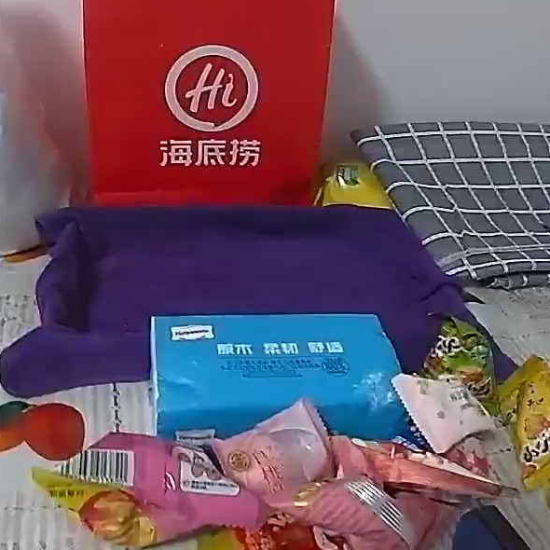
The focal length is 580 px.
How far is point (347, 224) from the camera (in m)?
0.567
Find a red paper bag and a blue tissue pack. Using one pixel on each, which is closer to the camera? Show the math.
Red paper bag: at (206, 63), depth ≈ 46.6 cm
Blue tissue pack: at (222, 370), depth ≈ 33.3 cm
Compare the depths: 33.3 < 46.6
Closer: blue tissue pack
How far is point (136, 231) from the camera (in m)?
0.546
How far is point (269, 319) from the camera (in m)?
0.375
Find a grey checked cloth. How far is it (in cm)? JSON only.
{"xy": [506, 206], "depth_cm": 59.2}
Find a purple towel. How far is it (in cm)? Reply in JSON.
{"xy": [118, 269], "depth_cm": 51.6}
